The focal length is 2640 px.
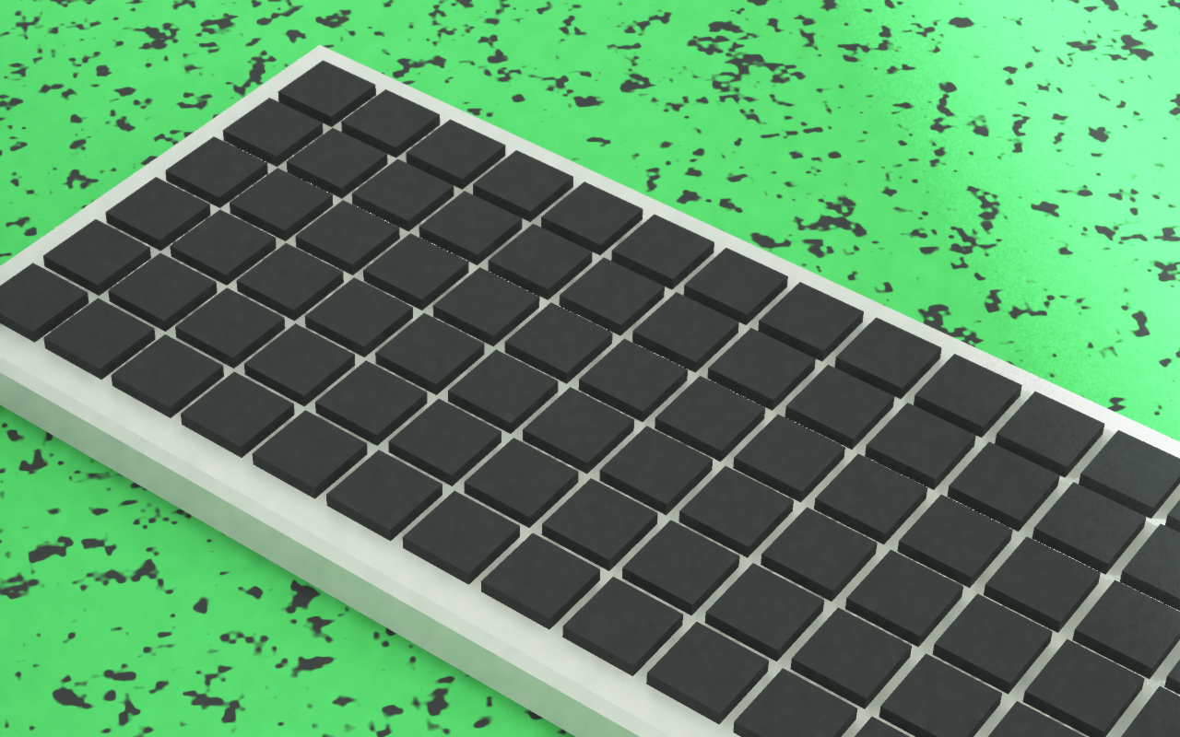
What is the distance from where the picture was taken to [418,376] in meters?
0.538

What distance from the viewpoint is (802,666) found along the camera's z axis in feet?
1.580

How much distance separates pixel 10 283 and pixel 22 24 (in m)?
0.123

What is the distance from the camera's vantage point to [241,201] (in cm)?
57.9

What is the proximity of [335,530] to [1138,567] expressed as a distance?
0.154 meters

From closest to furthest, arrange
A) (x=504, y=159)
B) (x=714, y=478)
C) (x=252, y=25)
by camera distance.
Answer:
1. (x=714, y=478)
2. (x=504, y=159)
3. (x=252, y=25)

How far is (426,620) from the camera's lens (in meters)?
0.496

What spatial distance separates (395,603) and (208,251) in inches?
4.19

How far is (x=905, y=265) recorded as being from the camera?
0.595 m

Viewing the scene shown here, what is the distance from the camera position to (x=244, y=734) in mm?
487

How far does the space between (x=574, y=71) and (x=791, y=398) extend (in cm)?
14.2

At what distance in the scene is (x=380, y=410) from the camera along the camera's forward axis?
1.736ft

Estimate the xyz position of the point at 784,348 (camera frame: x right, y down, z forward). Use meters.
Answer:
(0.040, -0.004, 0.546)

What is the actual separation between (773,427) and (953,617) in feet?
0.189

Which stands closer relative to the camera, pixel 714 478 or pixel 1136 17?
pixel 714 478

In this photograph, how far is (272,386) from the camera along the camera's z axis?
537 mm

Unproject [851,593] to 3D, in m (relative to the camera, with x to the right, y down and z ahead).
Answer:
(0.049, 0.042, 0.495)

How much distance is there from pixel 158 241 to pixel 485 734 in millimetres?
144

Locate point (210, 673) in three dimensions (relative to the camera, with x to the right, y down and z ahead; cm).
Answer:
(-7.2, 5.8, 49.8)

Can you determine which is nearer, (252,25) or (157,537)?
(157,537)

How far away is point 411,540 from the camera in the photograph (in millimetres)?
502

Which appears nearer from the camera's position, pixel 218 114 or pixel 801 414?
pixel 801 414

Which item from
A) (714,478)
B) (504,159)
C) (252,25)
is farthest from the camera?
(252,25)
